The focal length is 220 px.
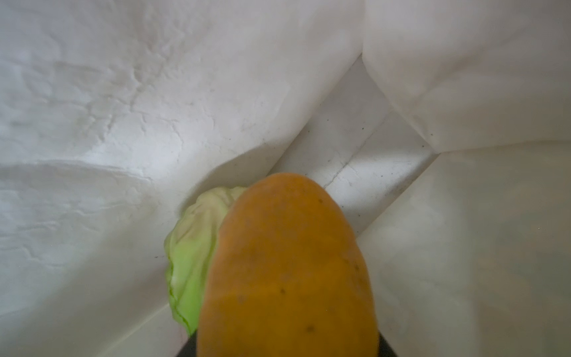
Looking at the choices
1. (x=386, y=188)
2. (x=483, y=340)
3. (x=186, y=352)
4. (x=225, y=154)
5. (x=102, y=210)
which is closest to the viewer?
(x=186, y=352)

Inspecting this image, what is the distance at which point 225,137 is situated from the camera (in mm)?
135

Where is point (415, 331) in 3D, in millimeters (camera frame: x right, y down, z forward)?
(66, 73, 111)

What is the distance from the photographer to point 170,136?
10.8 cm

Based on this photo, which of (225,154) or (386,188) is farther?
(386,188)

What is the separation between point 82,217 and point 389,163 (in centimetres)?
19.0

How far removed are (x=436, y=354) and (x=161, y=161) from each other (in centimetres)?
15.9

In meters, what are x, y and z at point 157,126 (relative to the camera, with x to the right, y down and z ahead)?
(-0.056, -0.021, 0.097)

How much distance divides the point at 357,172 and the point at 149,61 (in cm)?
15.1

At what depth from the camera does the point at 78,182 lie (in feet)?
0.311

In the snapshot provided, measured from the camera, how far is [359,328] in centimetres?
6.3

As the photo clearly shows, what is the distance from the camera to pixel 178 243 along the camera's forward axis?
124 millimetres

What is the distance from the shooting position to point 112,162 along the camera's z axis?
100 millimetres

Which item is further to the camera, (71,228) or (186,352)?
(71,228)

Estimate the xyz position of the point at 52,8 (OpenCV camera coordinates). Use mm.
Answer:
(-49, -33, 48)

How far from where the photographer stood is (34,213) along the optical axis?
3.42 inches

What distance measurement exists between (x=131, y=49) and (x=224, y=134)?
6.8cm

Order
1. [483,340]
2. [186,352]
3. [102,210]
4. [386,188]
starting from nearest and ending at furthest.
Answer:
[186,352]
[483,340]
[102,210]
[386,188]

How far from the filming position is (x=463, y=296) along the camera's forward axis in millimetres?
102

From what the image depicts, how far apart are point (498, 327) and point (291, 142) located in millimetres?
154

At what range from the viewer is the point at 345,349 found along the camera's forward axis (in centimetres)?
5.8

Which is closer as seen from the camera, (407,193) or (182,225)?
(182,225)

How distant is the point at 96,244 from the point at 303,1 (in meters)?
0.144
